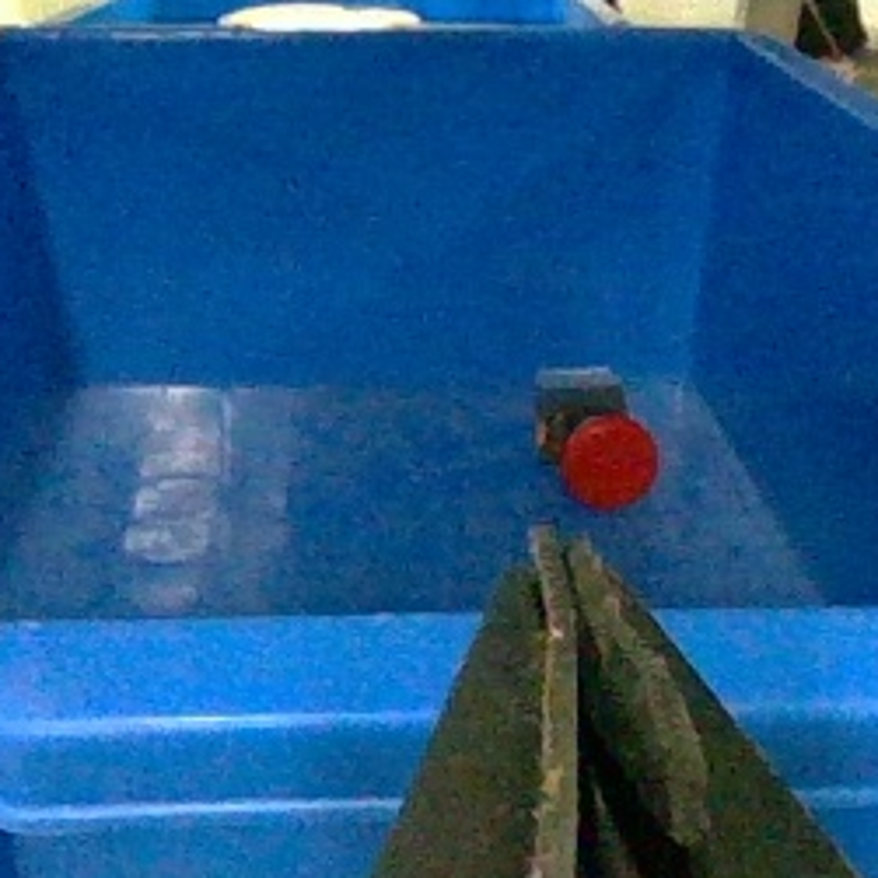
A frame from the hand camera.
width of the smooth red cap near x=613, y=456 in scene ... 4 cm
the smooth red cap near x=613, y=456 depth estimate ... 55 cm
